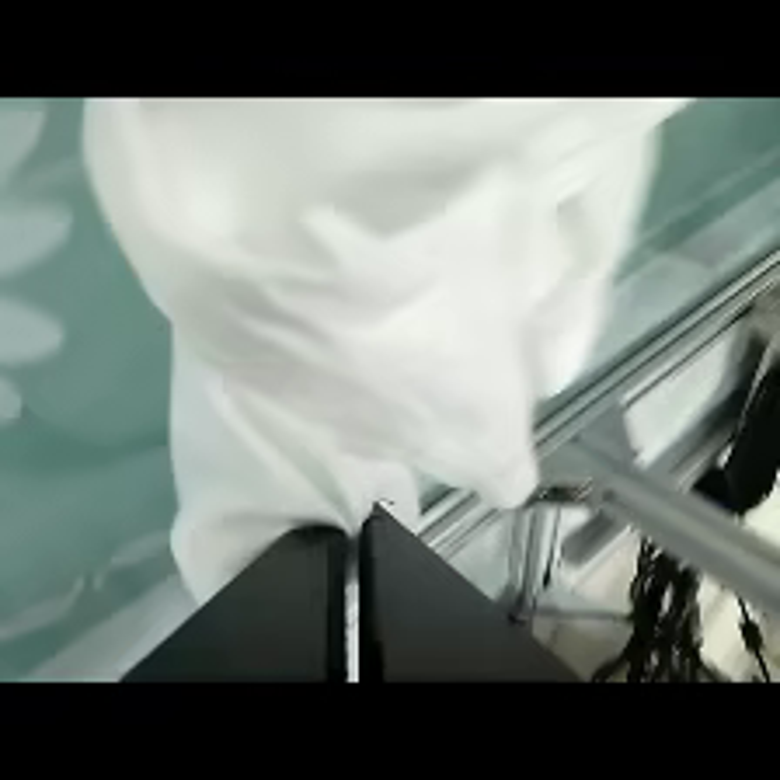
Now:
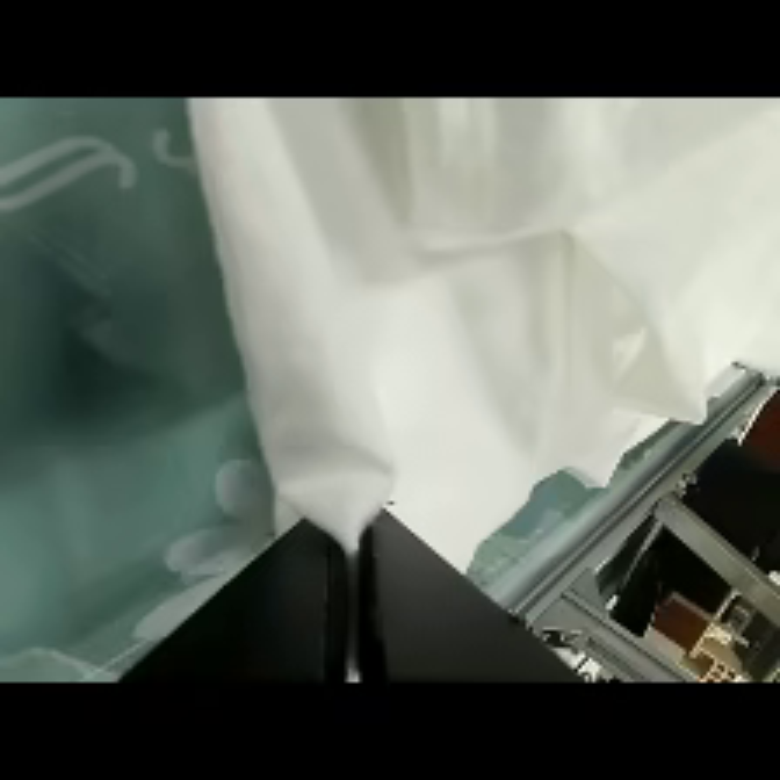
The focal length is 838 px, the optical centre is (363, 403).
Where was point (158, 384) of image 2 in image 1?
out of view
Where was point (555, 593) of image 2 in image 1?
[562, 424]
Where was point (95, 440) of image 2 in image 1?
out of view
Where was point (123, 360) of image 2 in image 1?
out of view
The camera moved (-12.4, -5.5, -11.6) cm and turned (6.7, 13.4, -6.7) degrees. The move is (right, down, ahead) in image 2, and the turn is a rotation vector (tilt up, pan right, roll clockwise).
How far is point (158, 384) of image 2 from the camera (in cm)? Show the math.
In image 1: out of view, so can't triangulate
Depth ~ 14.6 cm
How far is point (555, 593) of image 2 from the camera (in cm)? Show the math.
In image 1: (562, 424)
Lens distortion: small
With the camera's turn undone = (562, 424) rotated by (-6.7, -13.4, 6.7) degrees = (354, 533)
Disparity in x = 354 - 555 = -201 px
Pixels from centre = 354 - 363 = -9 px
Depth = (focal length * move right - pixels from centre * move ahead) / disparity = (838 * (-12.4) - (-9) * (-11.6)) / (-201) = (-10391.2 - 104.4) / (-201) = -10495.6 / (-201) = 52.2 cm
